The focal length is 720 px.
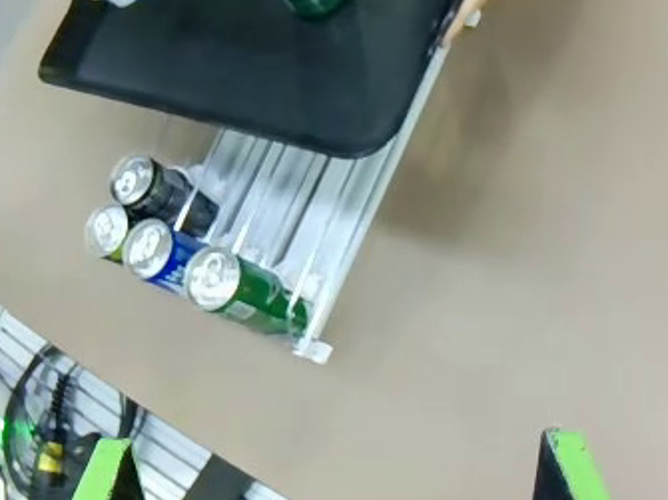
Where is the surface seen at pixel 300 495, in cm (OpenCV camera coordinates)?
(-3.1, 22.0, 62.8)

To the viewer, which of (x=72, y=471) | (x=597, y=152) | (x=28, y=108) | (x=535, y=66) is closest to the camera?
(x=597, y=152)

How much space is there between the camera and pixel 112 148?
85.7cm

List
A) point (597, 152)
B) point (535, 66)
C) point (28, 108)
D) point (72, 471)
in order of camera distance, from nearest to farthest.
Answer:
point (597, 152) < point (535, 66) < point (72, 471) < point (28, 108)

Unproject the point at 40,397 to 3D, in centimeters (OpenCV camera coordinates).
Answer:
(-42.4, 21.5, 98.0)

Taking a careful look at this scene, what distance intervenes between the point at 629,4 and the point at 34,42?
83.8 centimetres

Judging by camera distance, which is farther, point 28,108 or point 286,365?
point 28,108

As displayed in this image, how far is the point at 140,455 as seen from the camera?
890mm

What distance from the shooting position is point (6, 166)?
0.95 meters

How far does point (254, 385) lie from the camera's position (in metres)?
0.68

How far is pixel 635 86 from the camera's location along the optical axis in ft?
1.98

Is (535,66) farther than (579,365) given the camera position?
Yes

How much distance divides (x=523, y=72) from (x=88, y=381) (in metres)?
0.69

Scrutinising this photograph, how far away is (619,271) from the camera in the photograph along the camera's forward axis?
1.860ft

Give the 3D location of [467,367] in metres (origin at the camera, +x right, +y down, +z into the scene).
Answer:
(0.112, 0.099, 0.600)

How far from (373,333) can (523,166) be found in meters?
0.20

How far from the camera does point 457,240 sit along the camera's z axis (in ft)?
2.08

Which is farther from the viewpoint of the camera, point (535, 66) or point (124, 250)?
point (535, 66)

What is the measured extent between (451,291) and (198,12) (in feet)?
1.09

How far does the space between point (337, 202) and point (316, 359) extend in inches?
5.92

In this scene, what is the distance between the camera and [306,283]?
670 mm

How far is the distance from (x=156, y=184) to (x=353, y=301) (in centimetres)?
21.0

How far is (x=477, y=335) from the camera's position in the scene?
0.60 metres
